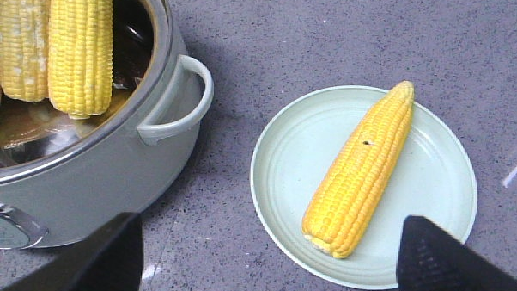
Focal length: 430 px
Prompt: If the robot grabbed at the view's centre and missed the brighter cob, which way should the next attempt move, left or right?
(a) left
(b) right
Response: b

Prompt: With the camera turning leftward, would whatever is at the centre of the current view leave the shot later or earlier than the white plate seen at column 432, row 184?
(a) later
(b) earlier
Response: a

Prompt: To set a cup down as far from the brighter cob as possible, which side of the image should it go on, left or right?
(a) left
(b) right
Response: a

